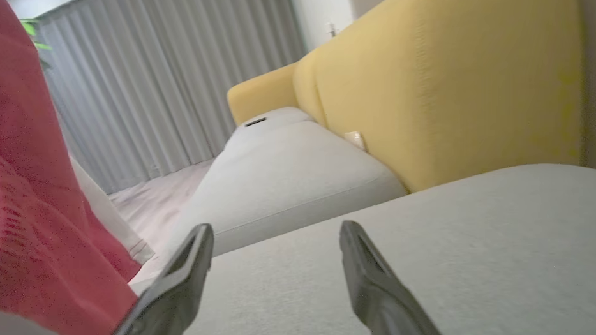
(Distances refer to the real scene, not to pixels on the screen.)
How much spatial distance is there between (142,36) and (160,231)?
263.3cm

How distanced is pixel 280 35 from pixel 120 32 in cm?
176.8

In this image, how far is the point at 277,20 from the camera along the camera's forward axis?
367.7cm

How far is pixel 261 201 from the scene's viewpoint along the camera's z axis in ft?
2.310

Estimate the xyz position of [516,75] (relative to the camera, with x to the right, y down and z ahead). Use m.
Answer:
(0.366, -0.153, 0.569)

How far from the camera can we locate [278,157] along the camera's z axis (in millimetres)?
981

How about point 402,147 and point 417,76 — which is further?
point 402,147

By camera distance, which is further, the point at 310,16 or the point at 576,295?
the point at 310,16

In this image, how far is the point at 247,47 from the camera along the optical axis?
3697 mm

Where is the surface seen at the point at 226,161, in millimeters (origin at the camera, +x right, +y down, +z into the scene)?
(-277, -22, 1213)

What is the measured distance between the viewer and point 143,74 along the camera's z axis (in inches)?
141.97

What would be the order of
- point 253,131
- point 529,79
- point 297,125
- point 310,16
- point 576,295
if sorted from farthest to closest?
point 310,16, point 253,131, point 297,125, point 529,79, point 576,295

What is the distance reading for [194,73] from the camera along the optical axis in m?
3.682

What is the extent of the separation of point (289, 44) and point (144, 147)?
82.95 inches

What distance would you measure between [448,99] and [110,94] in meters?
3.957

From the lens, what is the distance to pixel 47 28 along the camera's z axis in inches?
132.59

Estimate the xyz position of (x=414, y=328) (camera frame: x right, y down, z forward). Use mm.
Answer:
(26, 36, 67)

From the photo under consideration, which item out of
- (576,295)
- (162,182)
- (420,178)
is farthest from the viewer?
(162,182)

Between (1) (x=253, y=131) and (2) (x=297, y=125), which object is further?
(1) (x=253, y=131)

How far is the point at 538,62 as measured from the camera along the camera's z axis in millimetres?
567

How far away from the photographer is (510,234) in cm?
31.3

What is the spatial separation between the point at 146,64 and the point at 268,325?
3949mm

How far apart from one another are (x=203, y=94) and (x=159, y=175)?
3.779 ft
